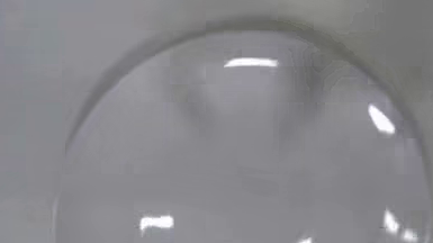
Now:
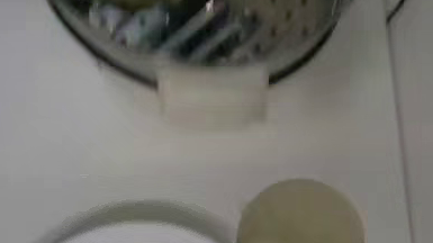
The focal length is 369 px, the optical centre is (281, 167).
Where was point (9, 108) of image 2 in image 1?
out of view
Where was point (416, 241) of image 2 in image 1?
out of view
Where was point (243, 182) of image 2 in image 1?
[413, 38]
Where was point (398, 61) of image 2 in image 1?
out of view
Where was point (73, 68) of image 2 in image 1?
out of view
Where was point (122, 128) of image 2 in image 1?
out of view
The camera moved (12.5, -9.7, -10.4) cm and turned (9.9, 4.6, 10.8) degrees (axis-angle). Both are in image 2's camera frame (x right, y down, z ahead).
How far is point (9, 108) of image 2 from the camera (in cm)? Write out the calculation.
Same point in image 1: out of view, so can't triangulate
Estimated depth ≈ 42.8 cm
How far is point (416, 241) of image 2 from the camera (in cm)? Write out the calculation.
Same point in image 1: out of view, so can't triangulate
Estimated depth ≈ 50.8 cm
